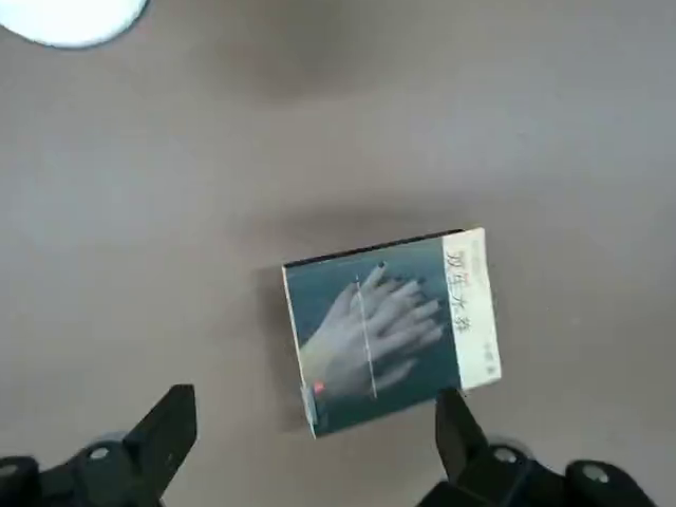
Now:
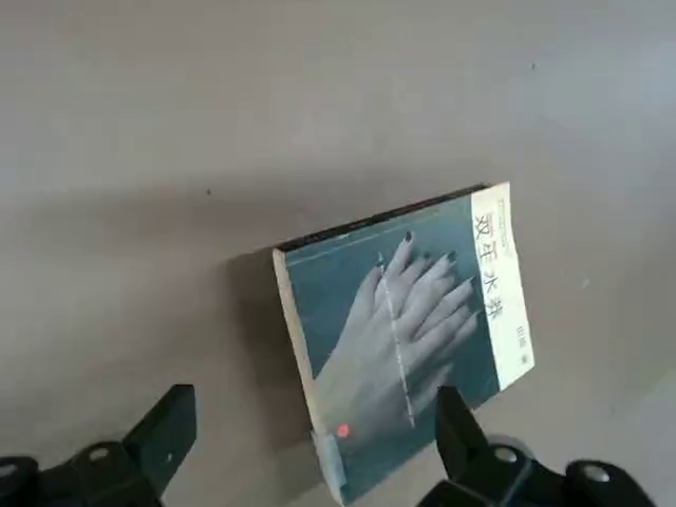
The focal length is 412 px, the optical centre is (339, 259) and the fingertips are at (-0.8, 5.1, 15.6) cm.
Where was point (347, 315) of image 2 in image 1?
[327, 313]
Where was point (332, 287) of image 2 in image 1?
[317, 294]
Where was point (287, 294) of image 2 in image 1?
[288, 296]
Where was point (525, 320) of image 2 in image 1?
[494, 340]
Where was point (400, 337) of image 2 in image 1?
[370, 333]
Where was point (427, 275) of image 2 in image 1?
[396, 292]
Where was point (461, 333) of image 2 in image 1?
[425, 339]
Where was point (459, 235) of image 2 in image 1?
[431, 266]
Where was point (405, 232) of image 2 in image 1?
[378, 261]
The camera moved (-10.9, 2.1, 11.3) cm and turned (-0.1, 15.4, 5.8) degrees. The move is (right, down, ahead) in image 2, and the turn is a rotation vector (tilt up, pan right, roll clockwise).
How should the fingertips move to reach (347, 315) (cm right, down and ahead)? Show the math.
Same point in image 1: (327, 313)
Lens distortion: small
Without the rotation = (327, 313) rotated by (0.1, -15.4, -5.8) degrees = (219, 321)
Shift in x = 219 - 347 = -128 px
Pixels from centre = 219 - 339 = -120 px
Depth = (focal length * move right - pixels from centre * move ahead) / shift = (412 * (-10.9) - (-120) * 11.3) / (-128) = (-4490.8 - (-1356)) / (-128) = -3134.8 / (-128) = 24.5 cm
Right of the camera = (x - centre x) * depth / focal length = (347 - 339) * 24.5 / 412 = 0.5 cm
Down from the camera = (y - centre y) * depth / focal length = (315 - 259) * 24.5 / 412 = 3.3 cm
From the fingertips = (right, down, depth) - fingertips = (0.5, 3.3, 24.5) - (-0.8, 5.1, 15.6) = (1.3, -1.8, 8.9) cm
Between the fingers? no
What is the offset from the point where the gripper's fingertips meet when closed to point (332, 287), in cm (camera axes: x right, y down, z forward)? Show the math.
Same point in image 1: (317, 294)
Lens distortion: small
Without the rotation = (317, 294) rotated by (0.1, -15.4, -5.8) degrees = (206, 303)
Shift in x = 206 - 332 = -126 px
Pixels from centre = 206 - 339 = -133 px
Depth = (focal length * move right - pixels from centre * move ahead) / shift = (412 * (-10.9) - (-133) * 11.3) / (-126) = (-4490.8 - (-1502.9)) / (-126) = -2987.9 / (-126) = 23.7 cm
Right of the camera = (x - centre x) * depth / focal length = (332 - 339) * 23.7 / 412 = -0.4 cm
Down from the camera = (y - centre y) * depth / focal length = (287 - 259) * 23.7 / 412 = 1.6 cm
From the fingertips = (right, down, depth) - fingertips = (-0.4, 1.6, 23.7) - (-0.8, 5.1, 15.6) = (0.4, -3.5, 8.1) cm
Between the fingers? no
